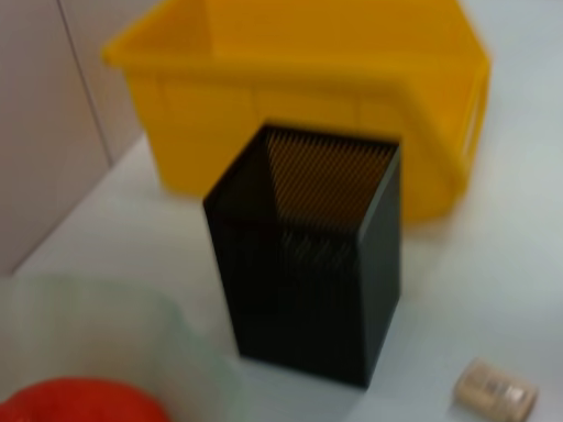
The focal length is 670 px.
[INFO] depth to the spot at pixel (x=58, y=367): 343 millimetres
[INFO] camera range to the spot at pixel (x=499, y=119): 516 millimetres
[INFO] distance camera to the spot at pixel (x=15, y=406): 272 millimetres
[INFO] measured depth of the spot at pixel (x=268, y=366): 352 millimetres
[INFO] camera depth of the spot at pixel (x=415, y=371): 340 millimetres
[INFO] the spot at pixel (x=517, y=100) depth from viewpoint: 535 millimetres
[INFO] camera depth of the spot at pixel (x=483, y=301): 372 millimetres
